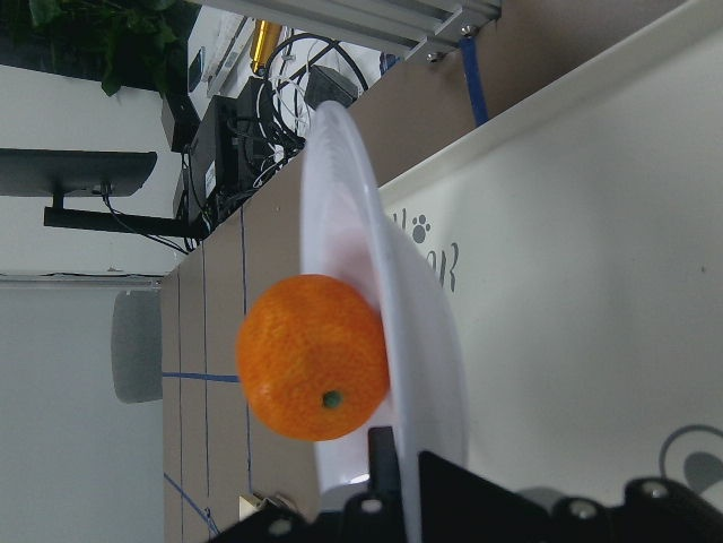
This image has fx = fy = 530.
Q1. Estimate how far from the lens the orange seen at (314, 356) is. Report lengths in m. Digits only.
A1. 0.190

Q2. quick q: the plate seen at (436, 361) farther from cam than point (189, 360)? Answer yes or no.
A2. No

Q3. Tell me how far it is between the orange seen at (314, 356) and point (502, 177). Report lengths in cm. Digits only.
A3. 16.1

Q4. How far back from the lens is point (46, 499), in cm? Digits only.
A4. 191.9

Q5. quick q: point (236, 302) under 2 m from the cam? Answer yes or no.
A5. Yes

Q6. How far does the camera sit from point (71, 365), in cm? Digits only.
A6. 200.6

